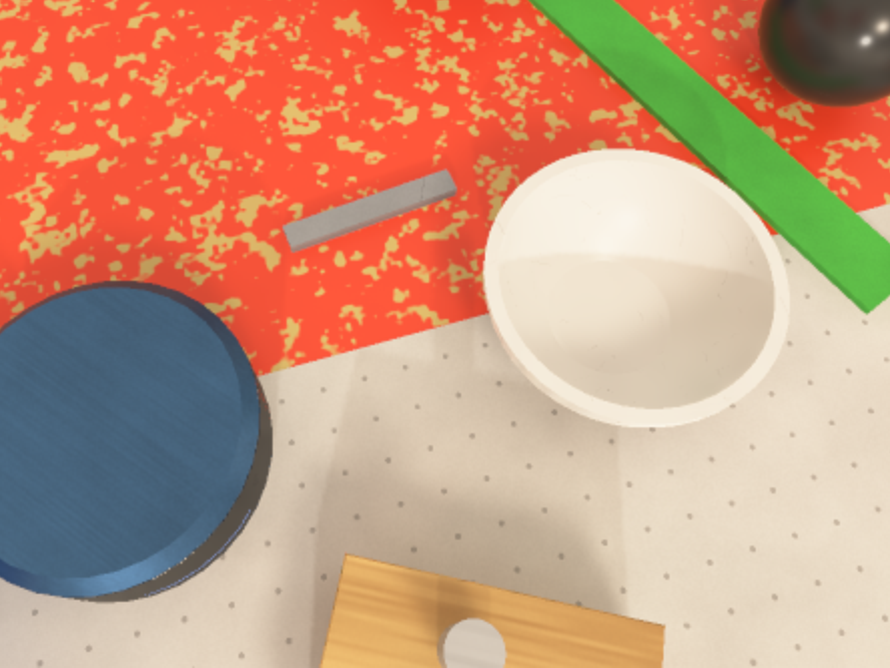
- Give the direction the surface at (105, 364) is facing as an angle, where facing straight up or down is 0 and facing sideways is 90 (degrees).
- 0 degrees
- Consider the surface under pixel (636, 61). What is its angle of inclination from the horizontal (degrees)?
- 0 degrees
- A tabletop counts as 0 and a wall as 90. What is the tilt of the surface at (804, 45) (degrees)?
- 77 degrees
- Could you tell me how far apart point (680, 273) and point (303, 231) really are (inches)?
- 4.8 in
